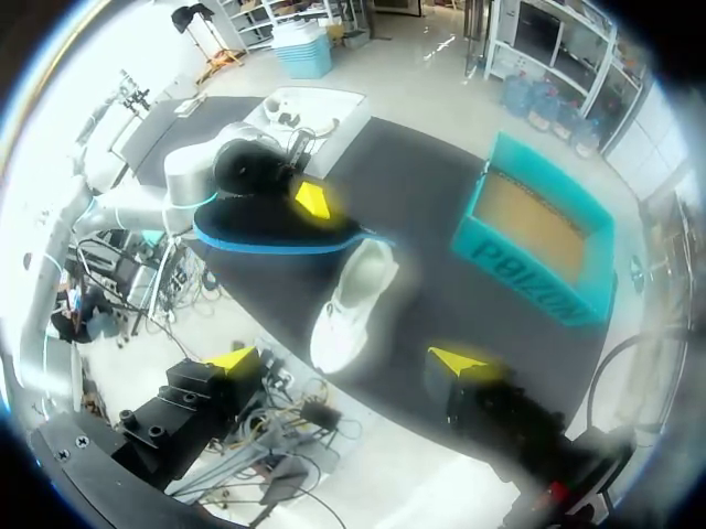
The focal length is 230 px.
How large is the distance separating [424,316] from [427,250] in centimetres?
14.9

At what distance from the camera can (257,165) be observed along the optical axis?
0.245 metres

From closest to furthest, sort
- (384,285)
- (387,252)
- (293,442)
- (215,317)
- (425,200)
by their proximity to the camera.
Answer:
1. (387,252)
2. (384,285)
3. (425,200)
4. (293,442)
5. (215,317)

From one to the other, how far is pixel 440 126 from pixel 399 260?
65.11 inches

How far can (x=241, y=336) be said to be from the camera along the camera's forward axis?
1.342m

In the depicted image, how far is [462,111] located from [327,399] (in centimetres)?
238.7

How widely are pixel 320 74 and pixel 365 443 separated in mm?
3210

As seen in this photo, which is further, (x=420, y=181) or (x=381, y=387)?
(x=420, y=181)

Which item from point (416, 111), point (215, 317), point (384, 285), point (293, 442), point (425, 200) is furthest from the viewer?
point (416, 111)

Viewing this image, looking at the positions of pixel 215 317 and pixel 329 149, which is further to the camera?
pixel 215 317

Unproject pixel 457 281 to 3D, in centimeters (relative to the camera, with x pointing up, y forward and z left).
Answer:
(-3.2, 47.4, -24.6)

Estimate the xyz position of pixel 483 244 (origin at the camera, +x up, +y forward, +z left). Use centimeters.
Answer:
(4.4, 38.5, -26.1)

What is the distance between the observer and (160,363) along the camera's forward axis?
1434mm

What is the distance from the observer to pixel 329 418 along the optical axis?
101.3 cm

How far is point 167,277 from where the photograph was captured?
5.102 feet

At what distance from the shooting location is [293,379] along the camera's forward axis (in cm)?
110.2

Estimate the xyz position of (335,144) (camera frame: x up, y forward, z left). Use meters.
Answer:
(0.331, 0.570, 0.027)

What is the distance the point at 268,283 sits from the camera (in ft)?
1.830

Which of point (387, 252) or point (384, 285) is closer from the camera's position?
point (387, 252)

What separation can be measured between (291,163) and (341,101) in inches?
20.28

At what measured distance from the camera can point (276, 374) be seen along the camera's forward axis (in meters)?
1.103

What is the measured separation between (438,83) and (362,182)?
85.14 inches

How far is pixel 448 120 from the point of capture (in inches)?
60.16
